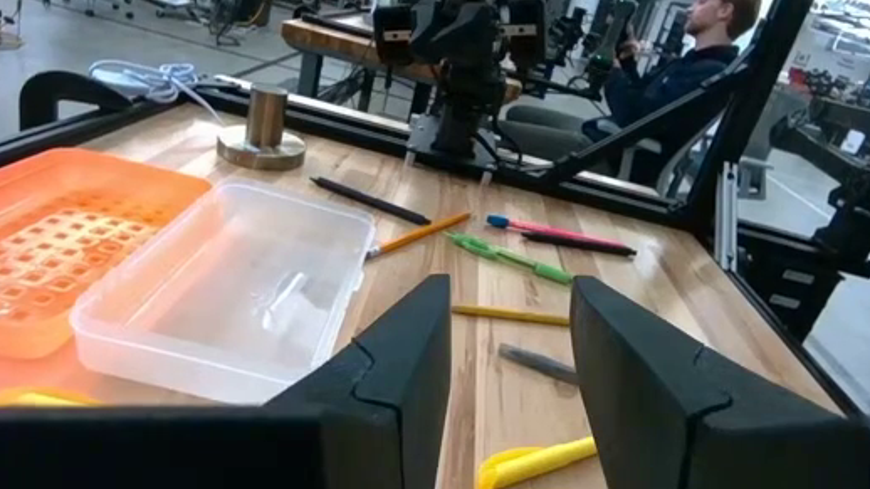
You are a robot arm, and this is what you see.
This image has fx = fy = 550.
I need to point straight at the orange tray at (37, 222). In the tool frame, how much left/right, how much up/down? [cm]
32.9 left; 8.9 down
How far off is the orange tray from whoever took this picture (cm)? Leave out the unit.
39.7
